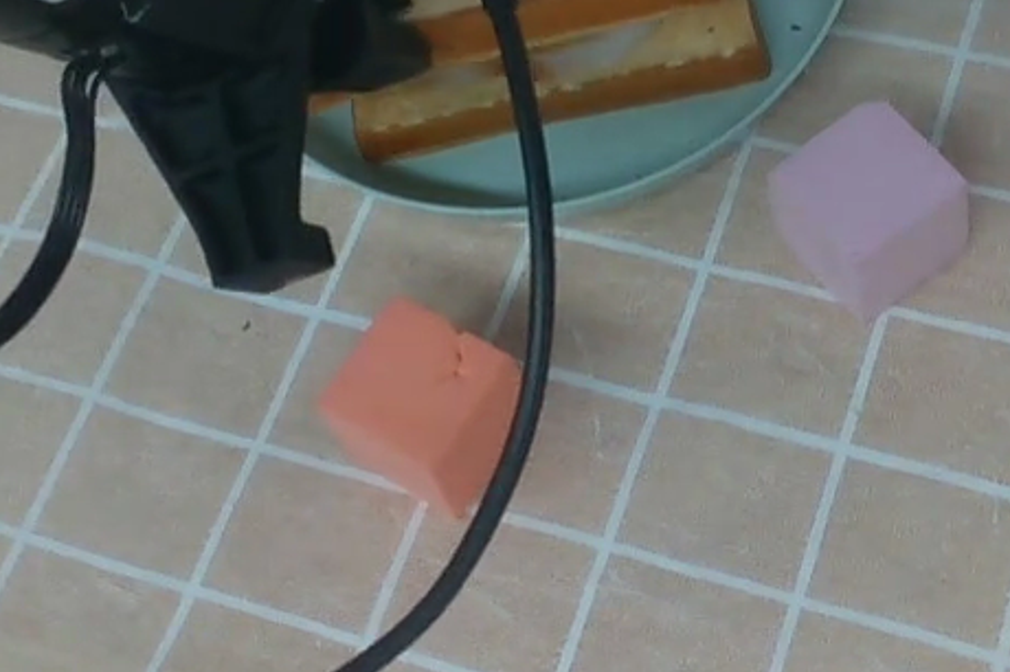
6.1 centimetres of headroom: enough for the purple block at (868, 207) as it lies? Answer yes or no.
Yes
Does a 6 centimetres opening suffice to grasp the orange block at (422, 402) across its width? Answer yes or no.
Yes
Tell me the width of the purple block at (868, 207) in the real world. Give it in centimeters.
4.4 centimetres
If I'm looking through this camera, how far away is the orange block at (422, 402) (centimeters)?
47.4 centimetres
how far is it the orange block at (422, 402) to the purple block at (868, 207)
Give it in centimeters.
11.7 centimetres
